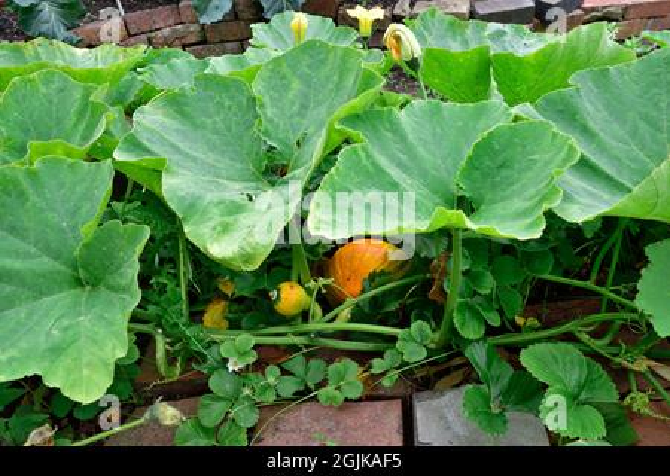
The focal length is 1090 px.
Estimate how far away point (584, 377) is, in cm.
136.0
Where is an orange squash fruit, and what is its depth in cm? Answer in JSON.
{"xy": [358, 267], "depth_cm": 159.9}
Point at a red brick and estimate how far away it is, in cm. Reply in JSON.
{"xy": [334, 424], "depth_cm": 143.7}
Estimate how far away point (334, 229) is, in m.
1.275
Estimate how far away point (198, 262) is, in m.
1.616
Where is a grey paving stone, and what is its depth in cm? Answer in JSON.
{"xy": [463, 432], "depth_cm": 140.3}
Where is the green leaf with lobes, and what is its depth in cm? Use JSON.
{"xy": [441, 173], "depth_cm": 137.2}
